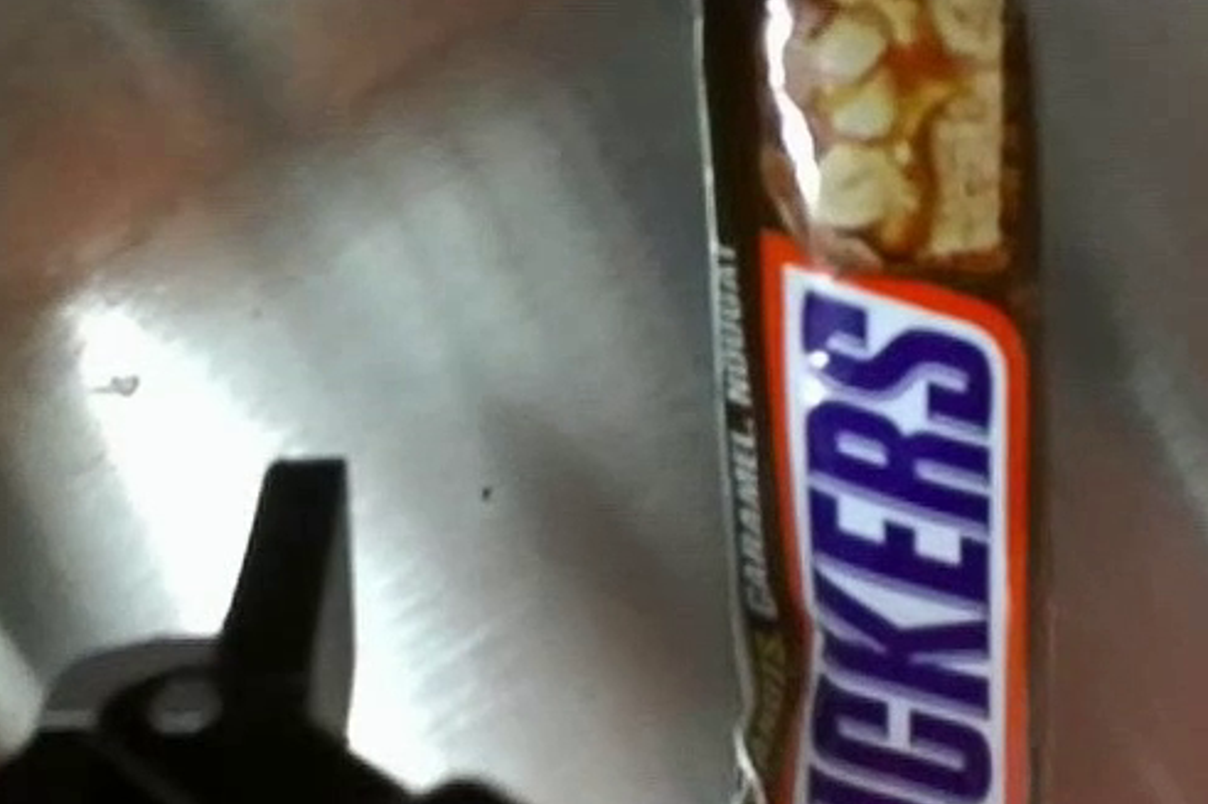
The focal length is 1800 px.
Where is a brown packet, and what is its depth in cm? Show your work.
Pixel: (867, 109)
Edges: (723, 394), (1035, 379)
Apparent size = √((1035 - 723)² + (394 - 379)²) = 312 px
True size ≈ 2.9 cm
Distance = focal length · true size / apparent size = 1800 · 2.9 / 312 = 16.7 cm
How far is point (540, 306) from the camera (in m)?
0.192
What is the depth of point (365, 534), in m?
0.198
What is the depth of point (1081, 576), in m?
0.194
